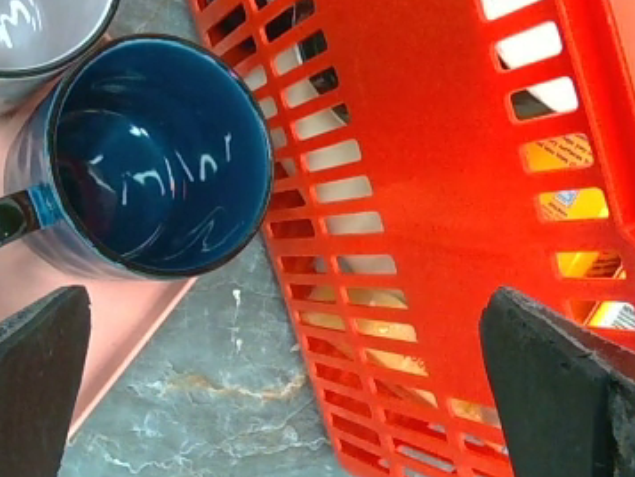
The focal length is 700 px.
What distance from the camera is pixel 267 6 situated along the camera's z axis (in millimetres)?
289

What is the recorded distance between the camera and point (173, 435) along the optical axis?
0.333m

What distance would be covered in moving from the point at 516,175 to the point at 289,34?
0.393ft

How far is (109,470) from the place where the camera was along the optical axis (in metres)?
0.313

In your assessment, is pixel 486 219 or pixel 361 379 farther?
pixel 361 379

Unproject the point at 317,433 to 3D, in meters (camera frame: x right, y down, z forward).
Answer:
(0.000, 0.106, 0.384)

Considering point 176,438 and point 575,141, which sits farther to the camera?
point 176,438

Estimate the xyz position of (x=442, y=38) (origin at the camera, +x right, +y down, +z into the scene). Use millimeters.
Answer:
(39, -63, 219)

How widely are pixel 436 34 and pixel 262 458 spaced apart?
9.32 inches

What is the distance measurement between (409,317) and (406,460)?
79mm

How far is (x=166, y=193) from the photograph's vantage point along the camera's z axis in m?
0.325

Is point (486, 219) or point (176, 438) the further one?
point (176, 438)

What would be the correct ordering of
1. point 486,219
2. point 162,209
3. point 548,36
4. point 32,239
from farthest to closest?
1. point 162,209
2. point 32,239
3. point 486,219
4. point 548,36

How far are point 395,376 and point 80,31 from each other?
18.8 centimetres

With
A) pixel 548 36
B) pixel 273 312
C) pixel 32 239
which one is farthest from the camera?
pixel 273 312

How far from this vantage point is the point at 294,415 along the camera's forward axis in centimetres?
37.6

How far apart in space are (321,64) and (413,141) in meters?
0.055

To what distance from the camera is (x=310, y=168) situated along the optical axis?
0.307 metres

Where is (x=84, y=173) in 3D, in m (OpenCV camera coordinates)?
(-0.107, -0.030, 0.314)

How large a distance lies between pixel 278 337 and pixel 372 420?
0.073 meters

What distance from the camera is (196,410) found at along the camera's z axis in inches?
13.44

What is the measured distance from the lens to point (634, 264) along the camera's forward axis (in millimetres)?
180

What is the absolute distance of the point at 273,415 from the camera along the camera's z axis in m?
0.367
